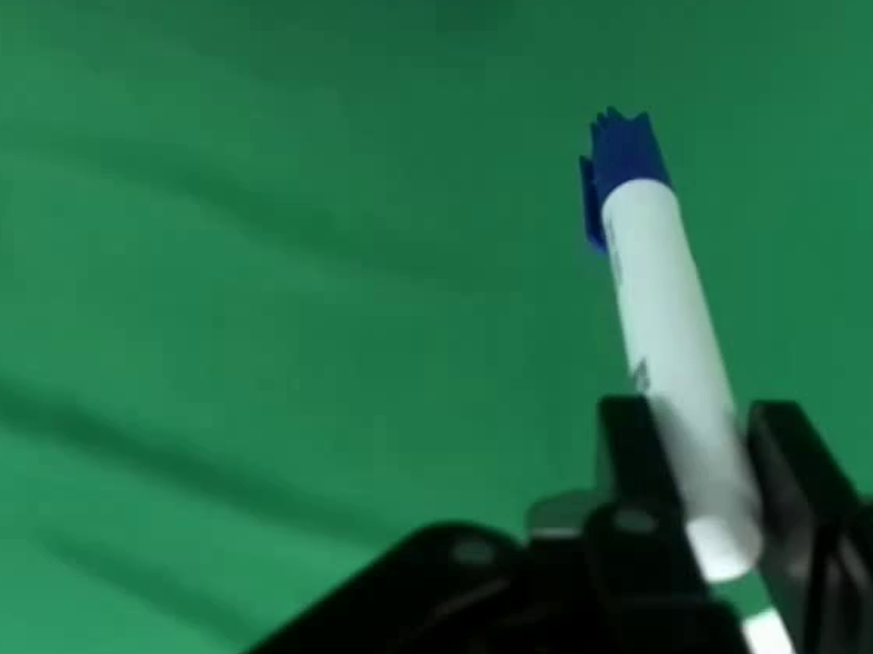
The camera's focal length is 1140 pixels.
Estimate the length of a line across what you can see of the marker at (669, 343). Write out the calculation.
Real size ≈ 1.5 cm
Opposite edges: (627, 356), (714, 331)
Size in the image = √((714 − 627)² + (356 − 331)²) = 91 px
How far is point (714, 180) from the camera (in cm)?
37.6
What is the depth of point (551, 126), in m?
0.332
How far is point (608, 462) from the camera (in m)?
0.151
